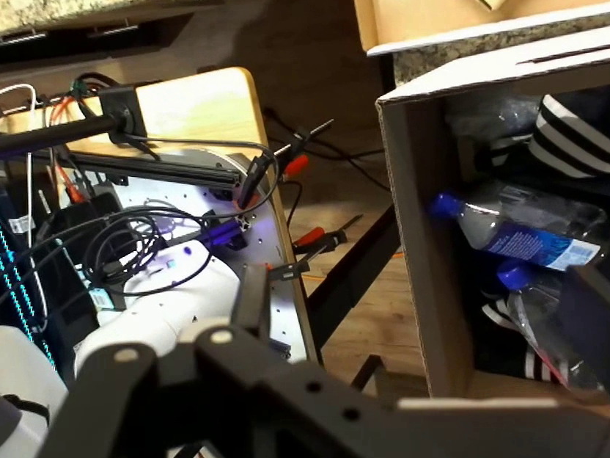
Prompt: Depth reading at the box at (x=421, y=263) (cm)? Format: JSON
Response: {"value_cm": 54.7}

Prompt: Depth reading at the light tan wooden table at (x=204, y=106) (cm)? Format: JSON
Response: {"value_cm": 77.8}

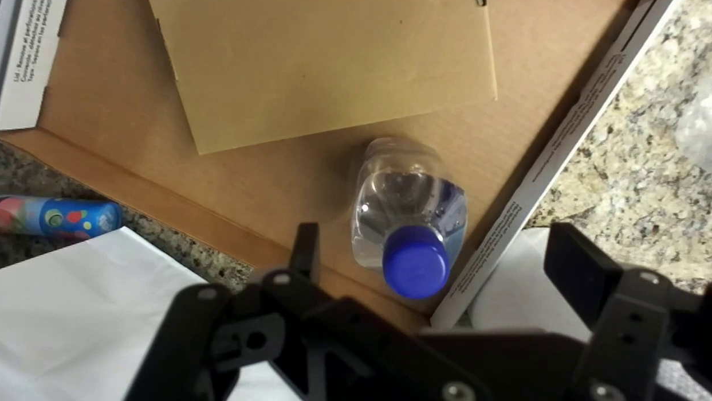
Prompt: Depth reading at the blue cap at (x=417, y=269) (cm)? Format: JSON
Response: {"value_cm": 18.6}

Prompt: Depth reading at the shallow cardboard lid at (x=263, y=190) (cm)? Format: JSON
Response: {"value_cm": 36.7}

